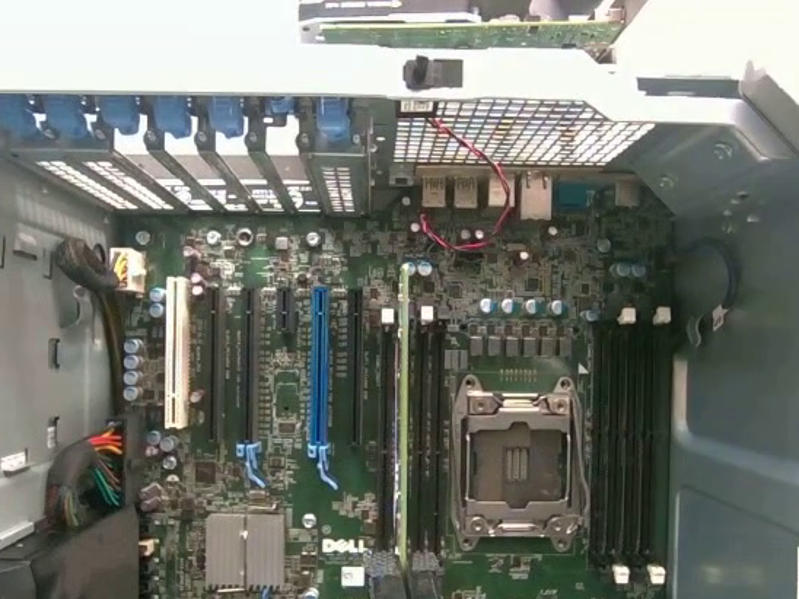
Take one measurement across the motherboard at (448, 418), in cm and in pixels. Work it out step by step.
Real size ≈ 29.5 cm
Edges: (146, 423), (652, 415)
Apparent size = sqrt((652 - 146)^2 + (423 - 415)^2) = 506 px
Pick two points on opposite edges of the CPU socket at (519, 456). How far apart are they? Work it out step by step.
Real size ≈ 8.3 cm
Edges: (519, 394), (519, 537)
Apparent size = 537 - 394 = 143 px
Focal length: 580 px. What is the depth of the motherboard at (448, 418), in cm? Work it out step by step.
Distance = focal length * real size / apparent size = 580 * 29.5 / 506 = 33.8 cm
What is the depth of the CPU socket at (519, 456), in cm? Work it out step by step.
Distance = focal length * real size / apparent size = 580 * 8.3 / 143 = 33.7 cm
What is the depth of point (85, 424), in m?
0.31
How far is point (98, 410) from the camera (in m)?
0.32
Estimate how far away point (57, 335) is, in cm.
28.0
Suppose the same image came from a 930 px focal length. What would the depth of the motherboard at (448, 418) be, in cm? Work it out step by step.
Distance = focal length * real size / apparent size = 930 * 29.5 / 506 = 54.2 cm
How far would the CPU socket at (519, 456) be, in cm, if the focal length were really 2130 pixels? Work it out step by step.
Distance = focal length * real size / apparent size = 2130 * 8.3 / 143 = 123.6 cm
